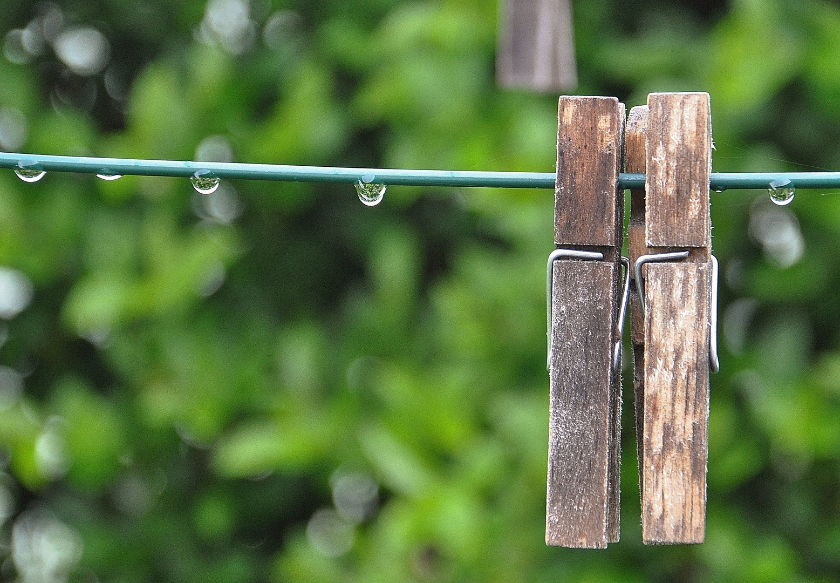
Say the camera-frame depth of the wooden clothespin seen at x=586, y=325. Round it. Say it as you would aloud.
twenty-one centimetres
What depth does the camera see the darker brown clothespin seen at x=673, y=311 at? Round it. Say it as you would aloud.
twenty-one centimetres
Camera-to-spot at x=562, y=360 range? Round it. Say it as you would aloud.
twenty-two centimetres
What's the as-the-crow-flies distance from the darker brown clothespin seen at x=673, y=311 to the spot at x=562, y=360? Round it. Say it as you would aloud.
two centimetres
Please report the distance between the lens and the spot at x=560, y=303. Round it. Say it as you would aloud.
twenty-two centimetres
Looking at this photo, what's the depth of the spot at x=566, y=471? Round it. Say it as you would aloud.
twenty-one centimetres
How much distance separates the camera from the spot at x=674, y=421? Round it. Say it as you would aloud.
twenty-one centimetres
